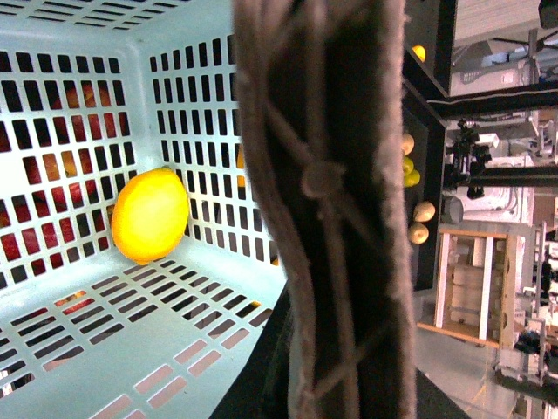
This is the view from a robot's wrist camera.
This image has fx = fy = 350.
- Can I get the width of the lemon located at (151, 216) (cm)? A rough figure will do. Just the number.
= 7
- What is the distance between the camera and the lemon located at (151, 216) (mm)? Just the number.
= 309
